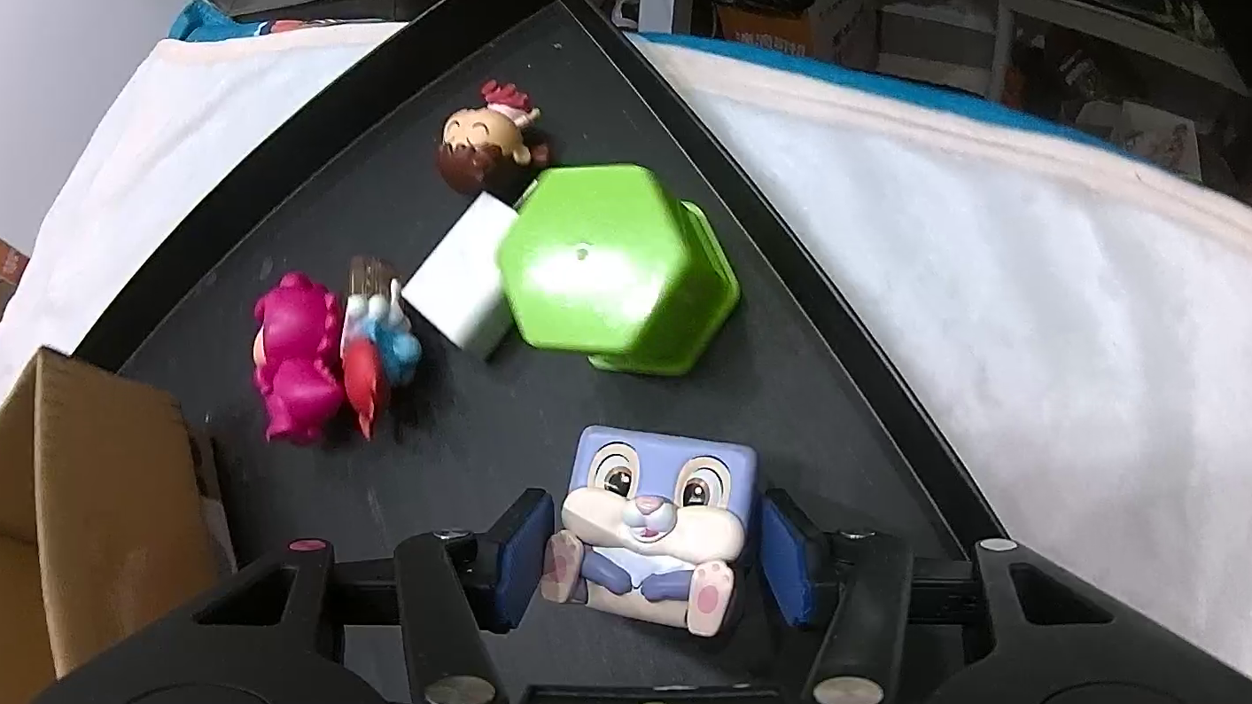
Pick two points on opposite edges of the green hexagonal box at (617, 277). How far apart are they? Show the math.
Actual span: about 5.1 cm
Opposite edges: (592, 360), (651, 169)
Span in the image = sqrt((651 - 592)^2 + (360 - 169)^2) = 200 px
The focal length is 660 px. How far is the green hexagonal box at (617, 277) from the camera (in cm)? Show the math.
Depth = focal length * actual span / span in the image = 660 * 5.1 / 200 = 16.8 cm
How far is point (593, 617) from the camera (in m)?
0.19
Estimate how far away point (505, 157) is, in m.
0.23
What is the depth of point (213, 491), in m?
0.23
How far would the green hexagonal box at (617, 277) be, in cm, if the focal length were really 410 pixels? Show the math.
Depth = focal length * actual span / span in the image = 410 * 5.1 / 200 = 10.5 cm
